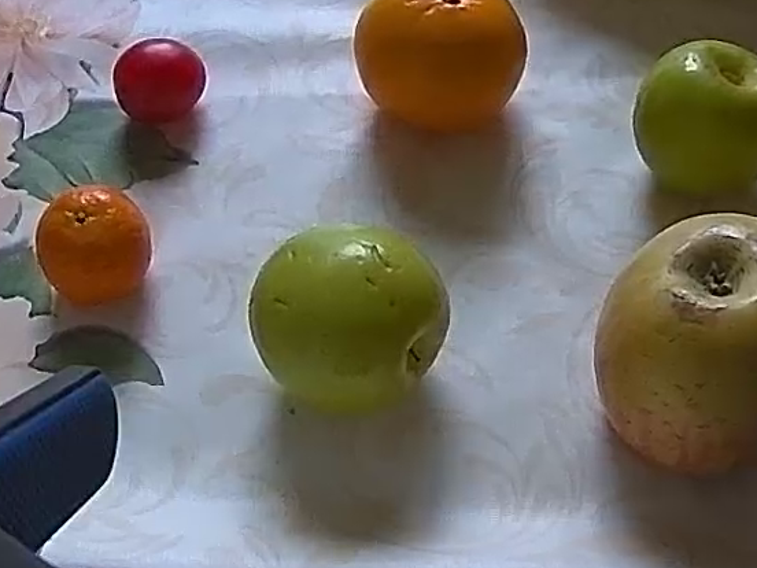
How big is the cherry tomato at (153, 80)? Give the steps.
Real size ≈ 3.2 cm
Edges: (113, 80), (205, 80)
Apparent size = 205 - 113 = 92 px
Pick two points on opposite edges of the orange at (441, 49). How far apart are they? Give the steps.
Real size ≈ 5.5 cm
Edges: (354, 49), (525, 49)
Apparent size = 525 - 354 = 171 px
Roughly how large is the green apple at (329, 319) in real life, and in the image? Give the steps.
Real size ≈ 5.1 cm
Edges: (248, 319), (447, 319)
Apparent size = 447 - 248 = 199 px
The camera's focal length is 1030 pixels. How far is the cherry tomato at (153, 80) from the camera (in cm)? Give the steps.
Depth = focal length × real size / apparent size = 1030 × 3.2 / 92 = 35.8 cm
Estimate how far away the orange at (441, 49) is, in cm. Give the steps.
Depth = focal length × real size / apparent size = 1030 × 5.5 / 171 = 33.1 cm
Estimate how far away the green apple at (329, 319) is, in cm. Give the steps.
Depth = focal length × real size / apparent size = 1030 × 5.1 / 199 = 26.4 cm
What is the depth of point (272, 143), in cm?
34.1
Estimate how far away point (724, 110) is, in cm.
29.9
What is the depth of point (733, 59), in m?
0.311
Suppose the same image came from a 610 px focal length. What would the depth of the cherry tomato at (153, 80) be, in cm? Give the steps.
Depth = focal length × real size / apparent size = 610 × 3.2 / 92 = 21.2 cm
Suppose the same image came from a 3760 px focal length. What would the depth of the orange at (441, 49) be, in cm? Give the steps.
Depth = focal length × real size / apparent size = 3760 × 5.5 / 171 = 120.9 cm
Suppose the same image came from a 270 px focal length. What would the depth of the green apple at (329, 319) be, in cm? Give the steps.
Depth = focal length × real size / apparent size = 270 × 5.1 / 199 = 6.9 cm
